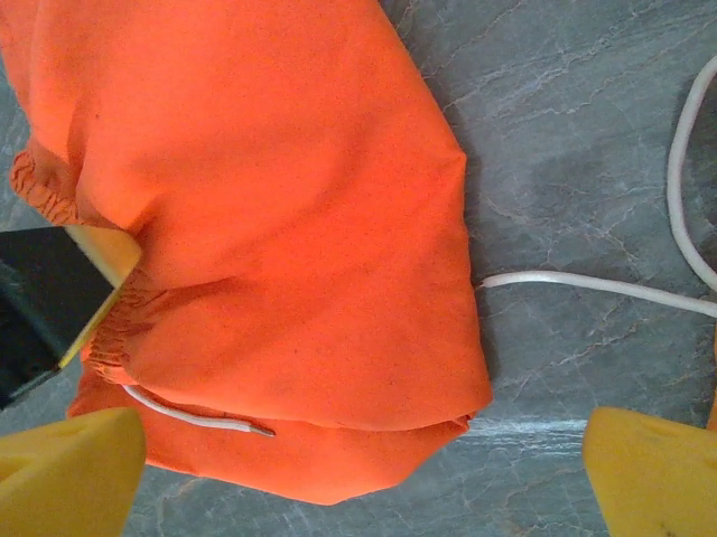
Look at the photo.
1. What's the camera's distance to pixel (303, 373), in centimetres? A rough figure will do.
Roughly 20cm.
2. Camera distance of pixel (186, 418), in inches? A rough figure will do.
Roughly 10in.
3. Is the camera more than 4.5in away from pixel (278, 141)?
Yes.
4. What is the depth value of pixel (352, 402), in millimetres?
Roughly 193mm.
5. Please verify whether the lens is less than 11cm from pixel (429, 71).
No.
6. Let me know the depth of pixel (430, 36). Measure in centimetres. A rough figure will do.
Roughly 19cm.
